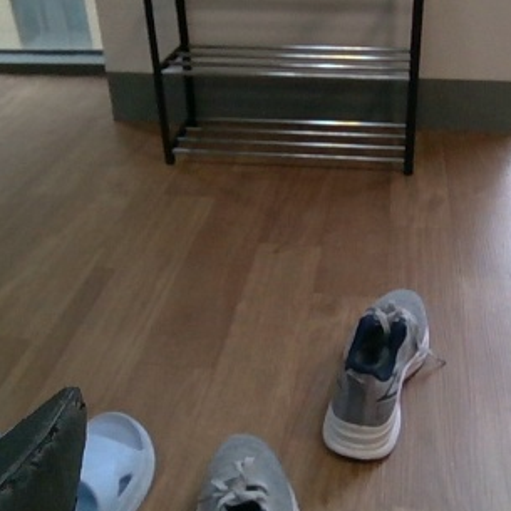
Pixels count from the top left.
**Question:** 4.5 cm of clearance, enough for the grey sneaker near 387,350?
**Answer:** no

**Question:** How far does the rack lie from the point of view of this shot (centimetres)?
**Answer:** 148.7

